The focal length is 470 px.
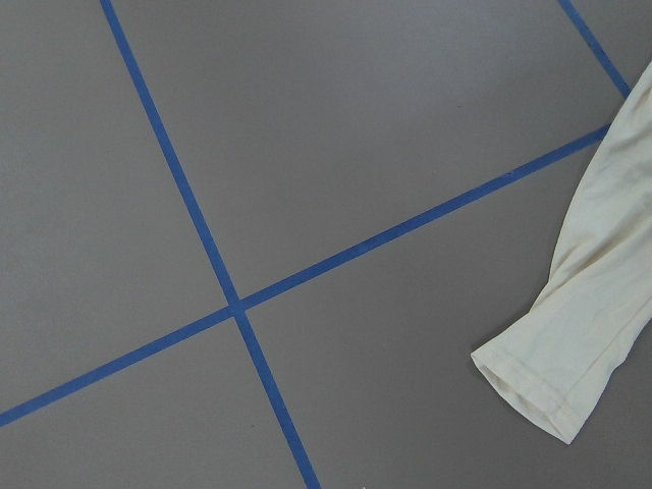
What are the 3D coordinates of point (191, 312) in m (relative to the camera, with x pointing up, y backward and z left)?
(-0.054, -0.397, 0.113)

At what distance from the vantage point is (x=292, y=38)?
17.68 inches

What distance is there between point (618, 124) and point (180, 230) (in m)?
0.392

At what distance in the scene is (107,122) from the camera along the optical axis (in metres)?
0.436

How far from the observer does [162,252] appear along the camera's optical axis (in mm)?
409

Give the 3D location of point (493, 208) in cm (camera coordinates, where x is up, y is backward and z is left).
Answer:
(3.4, -40.8, -14.4)

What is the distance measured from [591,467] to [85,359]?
1.349ft

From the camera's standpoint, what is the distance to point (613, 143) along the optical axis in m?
0.408

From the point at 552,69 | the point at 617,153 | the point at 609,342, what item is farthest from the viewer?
the point at 552,69

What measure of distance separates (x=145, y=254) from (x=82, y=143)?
4.87 inches

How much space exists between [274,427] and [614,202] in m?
0.338

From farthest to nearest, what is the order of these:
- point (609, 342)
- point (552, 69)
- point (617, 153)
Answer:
point (552, 69) > point (617, 153) > point (609, 342)

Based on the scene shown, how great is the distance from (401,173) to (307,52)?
14.8cm

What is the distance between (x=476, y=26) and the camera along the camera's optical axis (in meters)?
0.446

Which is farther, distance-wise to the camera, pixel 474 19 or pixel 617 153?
pixel 474 19

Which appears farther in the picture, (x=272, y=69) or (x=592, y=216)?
(x=272, y=69)

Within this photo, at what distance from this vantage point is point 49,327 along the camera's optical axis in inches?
15.65

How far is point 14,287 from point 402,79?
389 mm

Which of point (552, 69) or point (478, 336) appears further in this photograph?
point (552, 69)

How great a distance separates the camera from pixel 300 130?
0.429 meters

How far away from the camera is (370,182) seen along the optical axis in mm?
417

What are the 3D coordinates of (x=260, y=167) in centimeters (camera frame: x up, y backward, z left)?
(7.1, -42.3, 5.9)

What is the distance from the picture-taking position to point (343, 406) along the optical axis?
378mm
